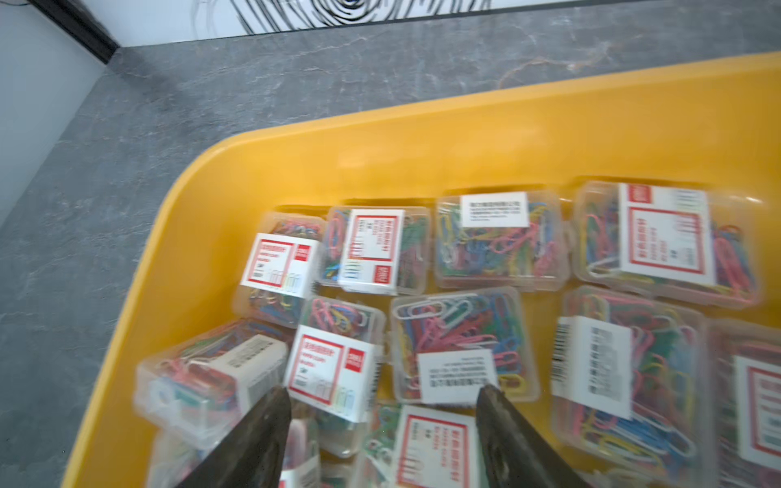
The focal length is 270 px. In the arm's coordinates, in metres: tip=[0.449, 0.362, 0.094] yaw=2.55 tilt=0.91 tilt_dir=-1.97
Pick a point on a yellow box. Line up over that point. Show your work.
Yellow box: pixel (687, 123)
Going straight down, the gripper lands at: (405, 392)
Gap right in the image ≈ 0.135 m
Gap up in the image ≈ 0.104 m
Image right, in the arm's axes = (cos(yaw), sin(yaw)) = (cos(2.55), sin(2.55)) = (-0.830, 0.558)
Image up, in the arm's axes = (-sin(yaw), cos(yaw)) = (-0.558, -0.830)
Move = gap right · image right + gap up · image up = 0.135 · (-0.830, 0.558) + 0.104 · (-0.558, -0.830) = (-0.170, -0.011) m
Goal = tip + move = (0.449, 0.362) + (-0.170, -0.011) = (0.279, 0.351) m
Distance to move = √((-0.170)² + (-0.011)²) = 0.170 m
Lined up before the move (within 0.02 m)? 0.170 ≥ 0.02, so no
